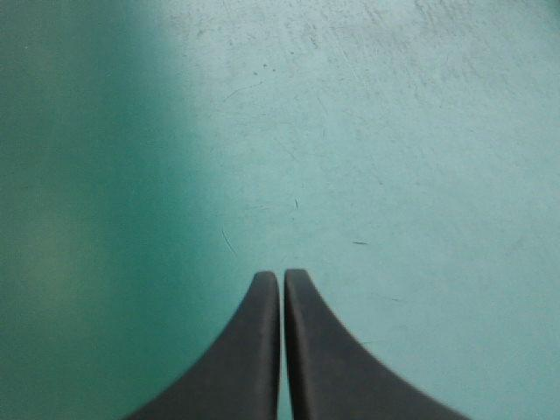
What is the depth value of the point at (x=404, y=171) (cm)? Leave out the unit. 31.5
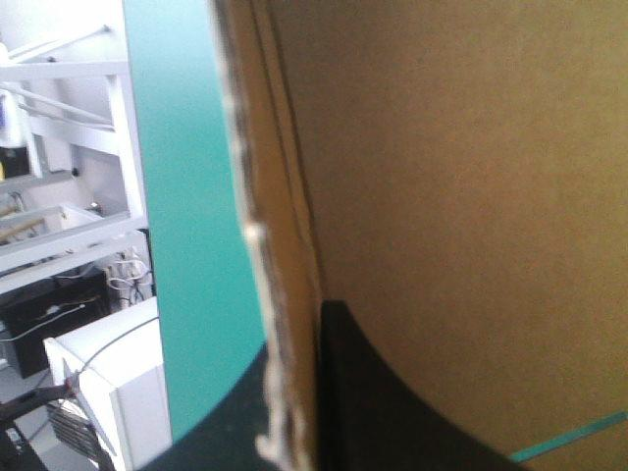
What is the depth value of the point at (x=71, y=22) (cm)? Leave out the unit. 191.4
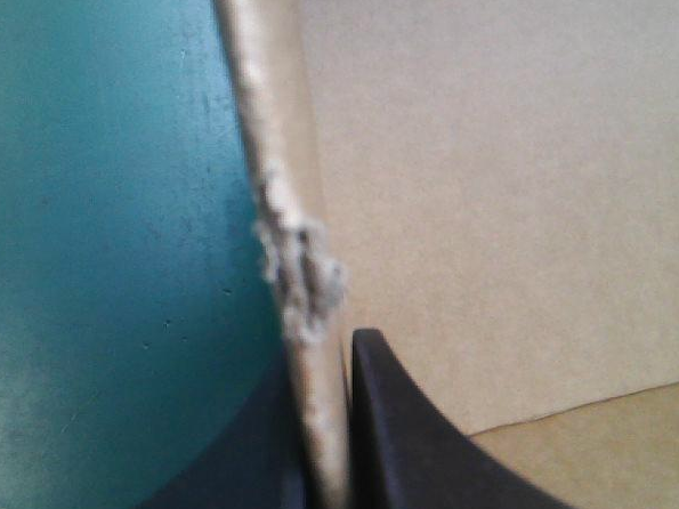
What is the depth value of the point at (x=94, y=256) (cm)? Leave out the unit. 26.6
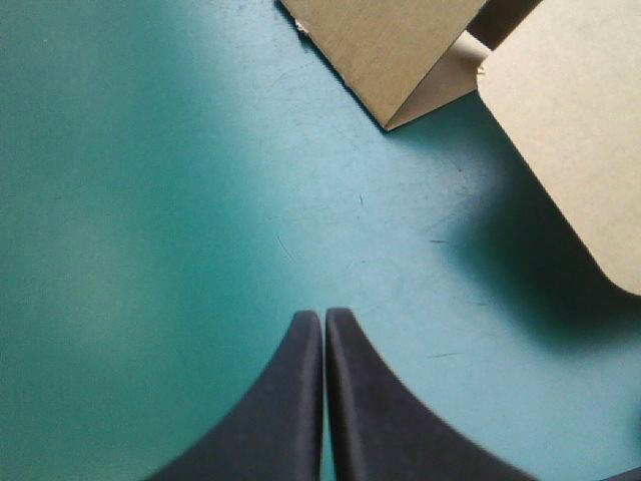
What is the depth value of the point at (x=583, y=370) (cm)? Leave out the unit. 23.5
